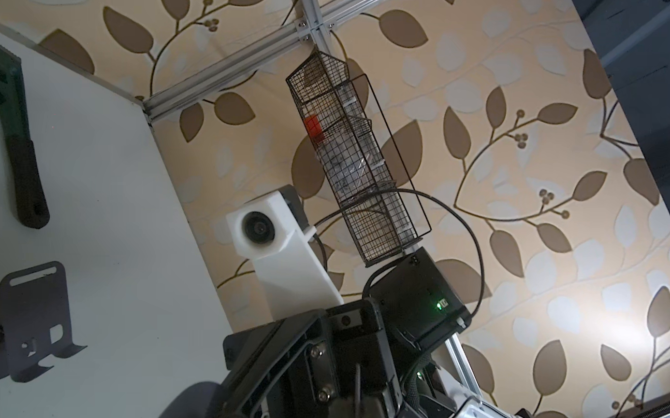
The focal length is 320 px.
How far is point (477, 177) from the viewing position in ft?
2.292

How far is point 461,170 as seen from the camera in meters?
0.705

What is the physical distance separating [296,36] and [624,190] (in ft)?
2.554

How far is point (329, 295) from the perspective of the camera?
0.218 meters

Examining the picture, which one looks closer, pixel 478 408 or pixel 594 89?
pixel 478 408

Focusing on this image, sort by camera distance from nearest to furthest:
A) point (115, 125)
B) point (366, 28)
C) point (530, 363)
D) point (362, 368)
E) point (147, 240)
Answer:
point (362, 368), point (147, 240), point (115, 125), point (530, 363), point (366, 28)

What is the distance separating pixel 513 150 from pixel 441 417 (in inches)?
23.40

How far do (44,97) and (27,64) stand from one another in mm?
46

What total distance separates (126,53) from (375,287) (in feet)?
2.089

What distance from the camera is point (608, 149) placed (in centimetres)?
66.6

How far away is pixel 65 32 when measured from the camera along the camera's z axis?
56.0 centimetres

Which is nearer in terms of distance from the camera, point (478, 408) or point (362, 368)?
point (362, 368)

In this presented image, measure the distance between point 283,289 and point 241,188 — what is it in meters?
0.598

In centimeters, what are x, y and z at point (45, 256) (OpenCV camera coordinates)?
(-32.4, 5.2, 38.5)

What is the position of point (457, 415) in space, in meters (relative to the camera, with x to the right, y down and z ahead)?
(0.112, 0.177, 0.277)

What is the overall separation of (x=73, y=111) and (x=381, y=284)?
1.766 ft

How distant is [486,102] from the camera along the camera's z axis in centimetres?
70.9

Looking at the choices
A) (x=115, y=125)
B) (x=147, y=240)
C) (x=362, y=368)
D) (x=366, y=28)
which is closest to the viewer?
(x=362, y=368)

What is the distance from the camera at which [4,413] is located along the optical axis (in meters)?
0.286

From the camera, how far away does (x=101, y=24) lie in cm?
57.1

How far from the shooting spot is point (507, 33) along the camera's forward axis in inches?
28.16

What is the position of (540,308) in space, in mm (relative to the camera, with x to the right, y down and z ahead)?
(446, 202, 659)

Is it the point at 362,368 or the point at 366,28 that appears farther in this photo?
the point at 366,28
